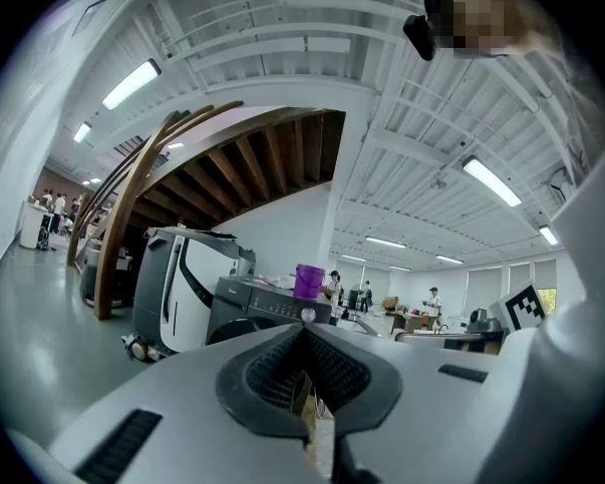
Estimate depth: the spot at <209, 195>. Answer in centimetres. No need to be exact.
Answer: The distance from the camera to the spot at <209, 195> is 172cm.
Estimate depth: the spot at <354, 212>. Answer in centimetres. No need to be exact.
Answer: The distance from the camera to the spot at <354, 212> is 296cm.
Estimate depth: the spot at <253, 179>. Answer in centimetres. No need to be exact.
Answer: The distance from the camera to the spot at <253, 179> is 173cm.
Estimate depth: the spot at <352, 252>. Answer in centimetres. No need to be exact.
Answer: The distance from the camera to the spot at <352, 252> is 467cm.
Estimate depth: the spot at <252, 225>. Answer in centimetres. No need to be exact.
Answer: The distance from the camera to the spot at <252, 225> is 217cm.
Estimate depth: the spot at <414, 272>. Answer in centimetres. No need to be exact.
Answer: The distance from the camera to the spot at <414, 272> is 501cm.
